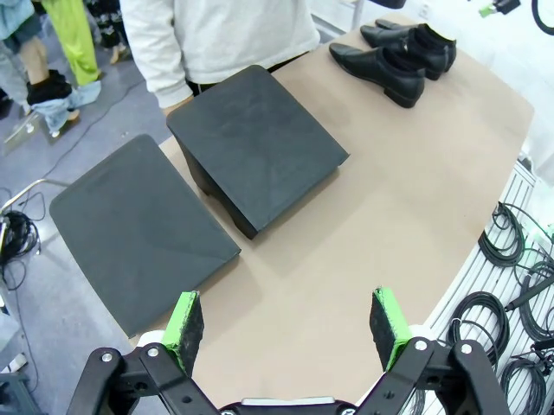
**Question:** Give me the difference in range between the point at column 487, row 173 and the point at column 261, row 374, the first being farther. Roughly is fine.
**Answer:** 17cm

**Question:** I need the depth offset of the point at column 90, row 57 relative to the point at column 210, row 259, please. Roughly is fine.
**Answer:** 141cm

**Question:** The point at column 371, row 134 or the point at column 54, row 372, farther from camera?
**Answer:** the point at column 54, row 372

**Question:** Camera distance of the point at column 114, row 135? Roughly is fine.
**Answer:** 175cm

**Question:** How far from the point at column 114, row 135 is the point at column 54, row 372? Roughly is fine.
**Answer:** 143cm

